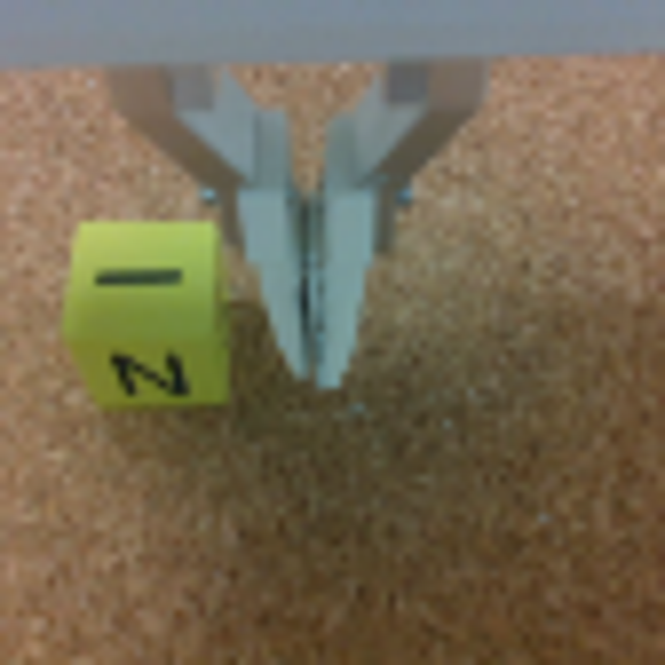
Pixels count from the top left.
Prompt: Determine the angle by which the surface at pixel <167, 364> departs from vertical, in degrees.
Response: ~1°

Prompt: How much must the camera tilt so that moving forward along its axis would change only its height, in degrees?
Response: ~31°

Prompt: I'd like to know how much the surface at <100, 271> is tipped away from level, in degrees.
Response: ~2°

